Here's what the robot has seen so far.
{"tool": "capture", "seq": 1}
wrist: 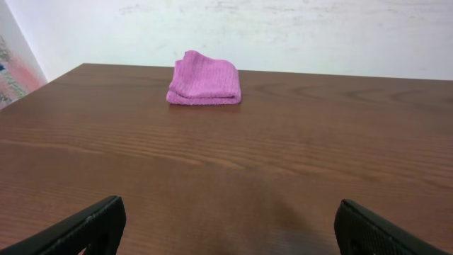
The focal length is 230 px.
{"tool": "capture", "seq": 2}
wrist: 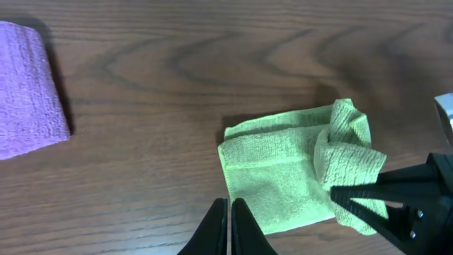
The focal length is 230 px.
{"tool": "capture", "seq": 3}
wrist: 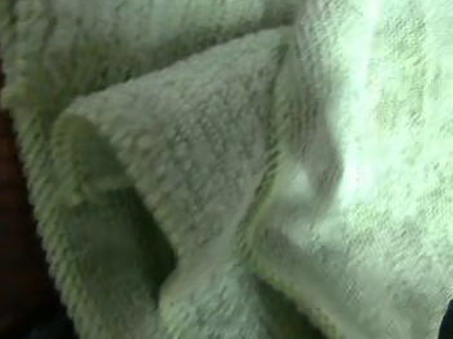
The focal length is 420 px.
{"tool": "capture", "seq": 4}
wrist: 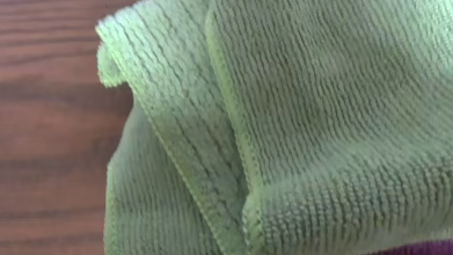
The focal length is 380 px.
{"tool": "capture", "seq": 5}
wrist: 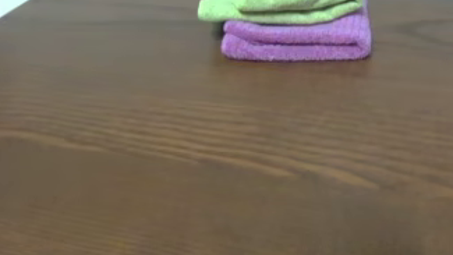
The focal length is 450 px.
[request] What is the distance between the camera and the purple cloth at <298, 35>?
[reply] 0.462 m
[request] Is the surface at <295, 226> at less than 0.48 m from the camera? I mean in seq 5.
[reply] yes
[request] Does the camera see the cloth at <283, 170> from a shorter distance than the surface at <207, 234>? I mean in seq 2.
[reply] no
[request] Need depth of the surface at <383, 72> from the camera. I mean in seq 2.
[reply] 0.343 m
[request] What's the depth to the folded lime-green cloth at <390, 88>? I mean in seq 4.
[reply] 0.117 m
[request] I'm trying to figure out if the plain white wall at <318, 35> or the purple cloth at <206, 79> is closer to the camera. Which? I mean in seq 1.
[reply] the purple cloth
